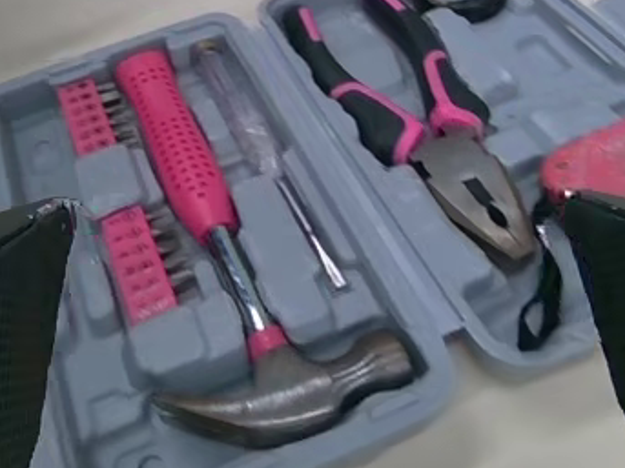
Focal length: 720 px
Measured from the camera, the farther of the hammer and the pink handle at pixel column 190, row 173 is the pink handle.
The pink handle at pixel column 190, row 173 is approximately 2.1 cm in width.
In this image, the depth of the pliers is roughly 25.1 cm.
